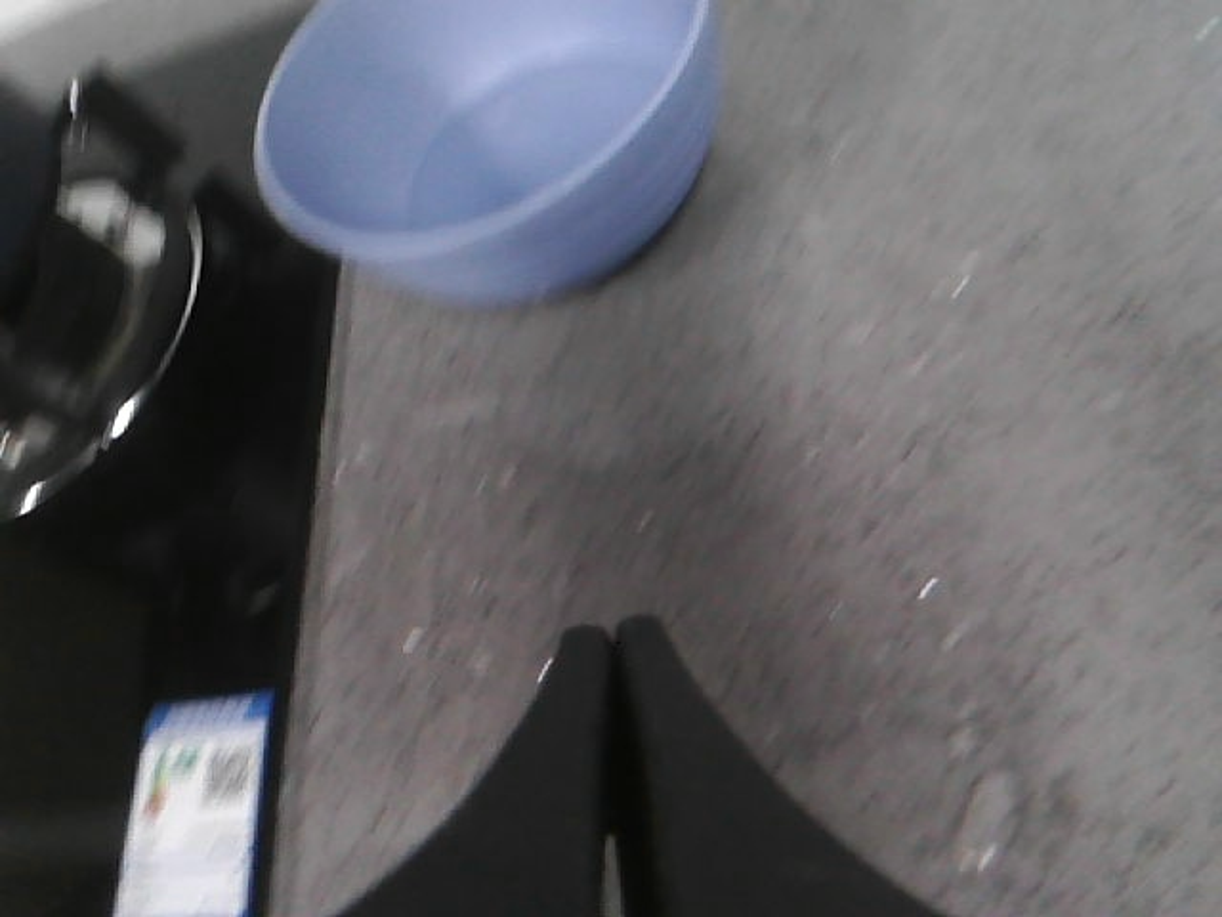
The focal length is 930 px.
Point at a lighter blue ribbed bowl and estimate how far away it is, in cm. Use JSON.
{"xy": [485, 151], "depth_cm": 34.7}
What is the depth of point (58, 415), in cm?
35.0
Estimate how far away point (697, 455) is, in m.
0.27
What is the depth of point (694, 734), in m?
0.09
